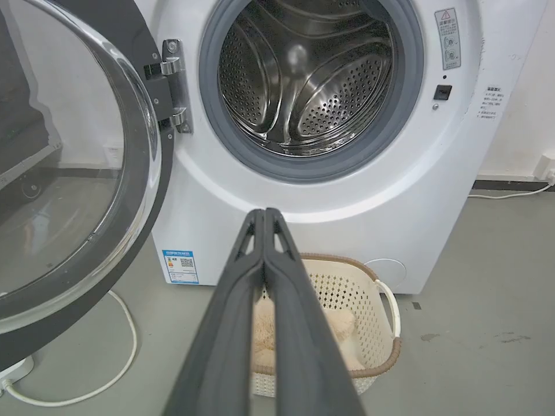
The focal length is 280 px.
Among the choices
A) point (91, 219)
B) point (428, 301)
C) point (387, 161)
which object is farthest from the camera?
point (428, 301)

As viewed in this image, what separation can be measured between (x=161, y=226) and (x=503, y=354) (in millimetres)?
760

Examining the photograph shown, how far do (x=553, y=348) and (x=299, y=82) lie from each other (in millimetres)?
844

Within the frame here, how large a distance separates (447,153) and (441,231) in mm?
171

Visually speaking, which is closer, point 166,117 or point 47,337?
point 47,337

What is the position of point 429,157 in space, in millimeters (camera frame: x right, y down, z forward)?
(256, -86, 481)

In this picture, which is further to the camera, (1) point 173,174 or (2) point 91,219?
(1) point 173,174

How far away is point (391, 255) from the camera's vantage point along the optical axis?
23.54 inches

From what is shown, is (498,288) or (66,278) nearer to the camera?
(66,278)

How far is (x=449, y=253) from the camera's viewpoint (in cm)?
82.8

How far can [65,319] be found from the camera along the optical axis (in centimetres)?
33.7

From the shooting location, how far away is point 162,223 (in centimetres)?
56.7

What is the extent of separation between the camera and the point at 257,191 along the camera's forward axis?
0.539 meters

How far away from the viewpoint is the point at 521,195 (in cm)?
108.6

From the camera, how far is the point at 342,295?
0.619 metres

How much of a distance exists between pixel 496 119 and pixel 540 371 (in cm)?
52.2

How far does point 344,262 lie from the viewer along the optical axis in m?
0.592

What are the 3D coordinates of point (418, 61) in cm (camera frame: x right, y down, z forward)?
(20.3, -21.2, 40.2)

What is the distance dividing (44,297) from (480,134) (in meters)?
0.606

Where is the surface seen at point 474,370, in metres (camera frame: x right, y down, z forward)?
(0.392, 0.324, 0.563)

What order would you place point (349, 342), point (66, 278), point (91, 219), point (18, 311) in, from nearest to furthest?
point (18, 311), point (66, 278), point (91, 219), point (349, 342)

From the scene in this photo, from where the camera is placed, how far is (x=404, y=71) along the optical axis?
0.410m

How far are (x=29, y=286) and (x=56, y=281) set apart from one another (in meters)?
0.029
